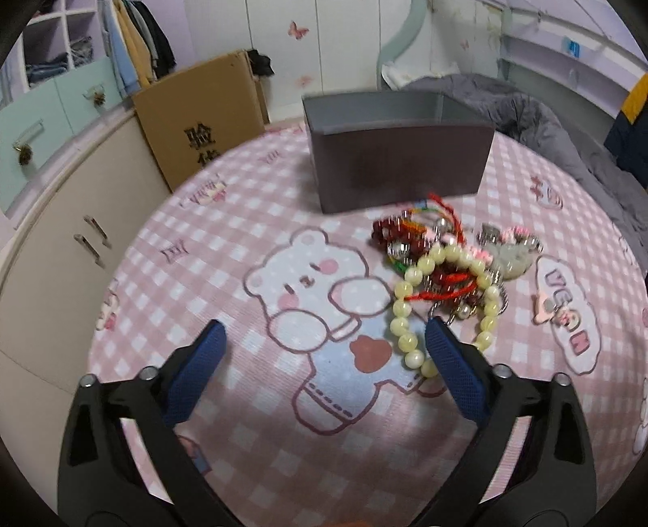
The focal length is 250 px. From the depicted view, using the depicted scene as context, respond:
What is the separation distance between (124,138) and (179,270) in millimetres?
810

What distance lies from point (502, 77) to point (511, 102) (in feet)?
3.817

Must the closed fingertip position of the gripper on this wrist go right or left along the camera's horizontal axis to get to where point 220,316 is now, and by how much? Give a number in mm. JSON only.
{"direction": "left", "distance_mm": 63}

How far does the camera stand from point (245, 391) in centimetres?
10.8

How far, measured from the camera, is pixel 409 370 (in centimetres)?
10.9

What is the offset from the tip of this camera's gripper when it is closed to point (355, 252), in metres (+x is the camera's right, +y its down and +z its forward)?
(0.019, -0.034, 0.031)

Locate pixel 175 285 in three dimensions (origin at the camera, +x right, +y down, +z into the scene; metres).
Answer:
(-0.107, 0.025, 0.155)

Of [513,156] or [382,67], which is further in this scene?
[382,67]

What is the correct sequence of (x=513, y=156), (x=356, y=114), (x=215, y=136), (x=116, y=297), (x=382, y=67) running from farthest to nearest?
(x=382, y=67)
(x=215, y=136)
(x=513, y=156)
(x=356, y=114)
(x=116, y=297)

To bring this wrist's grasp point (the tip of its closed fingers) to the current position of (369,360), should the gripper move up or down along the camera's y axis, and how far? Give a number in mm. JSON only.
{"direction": "down", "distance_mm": 20}

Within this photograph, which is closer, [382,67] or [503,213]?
[503,213]

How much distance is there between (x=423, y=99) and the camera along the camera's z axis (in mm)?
205

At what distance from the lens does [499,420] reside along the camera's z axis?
4.2 cm

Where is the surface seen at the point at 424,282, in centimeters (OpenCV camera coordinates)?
(5.6, 1.8, 13.3)

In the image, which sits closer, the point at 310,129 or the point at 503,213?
the point at 310,129

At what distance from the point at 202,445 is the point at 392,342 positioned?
11.5 centimetres

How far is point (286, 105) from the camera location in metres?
1.364

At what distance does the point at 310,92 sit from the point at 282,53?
1.051 ft

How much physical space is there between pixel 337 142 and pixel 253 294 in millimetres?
106

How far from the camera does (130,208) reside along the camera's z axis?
24.50 inches

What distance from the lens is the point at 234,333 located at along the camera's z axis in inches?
5.12

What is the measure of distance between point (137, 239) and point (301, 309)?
0.185 m

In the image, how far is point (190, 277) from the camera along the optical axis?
0.521 ft

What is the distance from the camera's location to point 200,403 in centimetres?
10.2

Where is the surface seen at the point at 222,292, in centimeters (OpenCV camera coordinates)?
(-6.6, 2.7, 14.9)

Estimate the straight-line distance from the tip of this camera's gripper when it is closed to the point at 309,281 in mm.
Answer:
27

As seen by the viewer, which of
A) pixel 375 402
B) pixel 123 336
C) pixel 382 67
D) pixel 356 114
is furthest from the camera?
pixel 382 67
